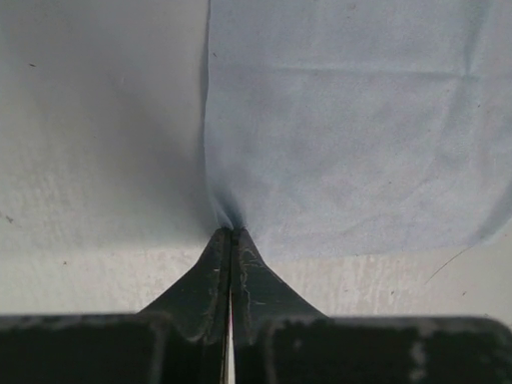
What forward distance along the tool axis separates the fingertips from the grey-blue cloth located at (396, 55)? Answer in a sentence.
The forward distance from the fingertips along the approach axis to the grey-blue cloth located at (396, 55) is 35 millimetres.

On which side, left or right, of the fingers is the grey-blue cloth located at (396, 55)? Answer in a sentence.
With respect to the fingers, the grey-blue cloth located at (396, 55) is located on the right.

